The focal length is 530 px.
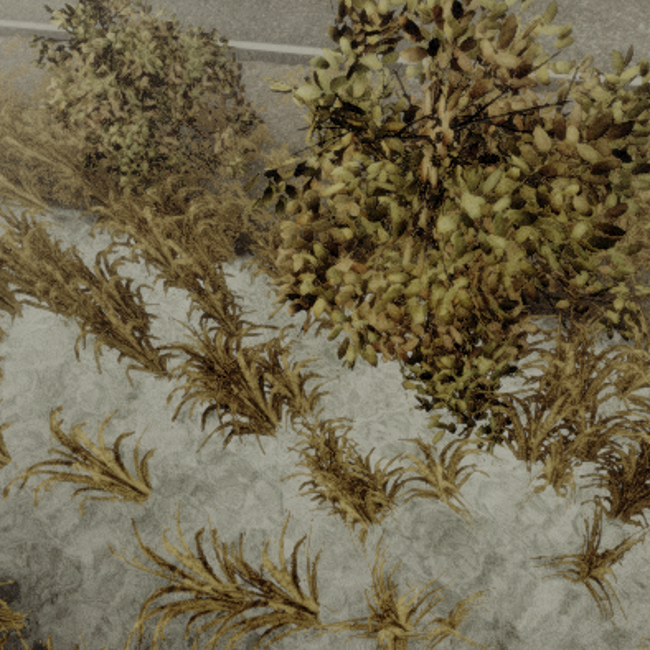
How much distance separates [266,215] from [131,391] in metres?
2.91

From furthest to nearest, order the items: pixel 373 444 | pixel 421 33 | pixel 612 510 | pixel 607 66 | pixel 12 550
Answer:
1. pixel 607 66
2. pixel 12 550
3. pixel 373 444
4. pixel 612 510
5. pixel 421 33

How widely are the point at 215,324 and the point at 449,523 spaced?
13.3ft

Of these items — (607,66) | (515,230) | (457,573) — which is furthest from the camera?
(607,66)

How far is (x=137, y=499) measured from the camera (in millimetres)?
5637

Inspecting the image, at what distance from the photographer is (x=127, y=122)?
7299 millimetres

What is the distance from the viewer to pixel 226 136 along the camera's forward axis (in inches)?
313

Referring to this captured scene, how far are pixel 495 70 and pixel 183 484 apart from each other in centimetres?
513

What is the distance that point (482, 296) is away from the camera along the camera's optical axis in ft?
13.7

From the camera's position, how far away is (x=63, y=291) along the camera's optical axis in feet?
23.3

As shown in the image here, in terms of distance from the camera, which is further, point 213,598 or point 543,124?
point 213,598

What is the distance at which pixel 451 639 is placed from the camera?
14.6ft

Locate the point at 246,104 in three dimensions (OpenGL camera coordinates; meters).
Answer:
(-1.09, 3.25, -8.36)

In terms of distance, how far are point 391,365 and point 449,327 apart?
2273 mm

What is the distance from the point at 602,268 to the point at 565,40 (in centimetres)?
220

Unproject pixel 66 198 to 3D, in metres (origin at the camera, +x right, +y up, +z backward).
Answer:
(-4.05, 1.98, -9.34)

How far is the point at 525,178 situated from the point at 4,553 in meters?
6.56

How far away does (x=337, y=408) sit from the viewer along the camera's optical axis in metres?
6.12

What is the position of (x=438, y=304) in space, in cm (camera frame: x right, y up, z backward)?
(79, 14, -356)

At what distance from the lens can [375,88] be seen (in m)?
8.44

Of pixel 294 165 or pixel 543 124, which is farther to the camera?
pixel 294 165

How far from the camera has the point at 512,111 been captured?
3.12 metres

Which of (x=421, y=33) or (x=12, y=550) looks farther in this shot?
(x=12, y=550)
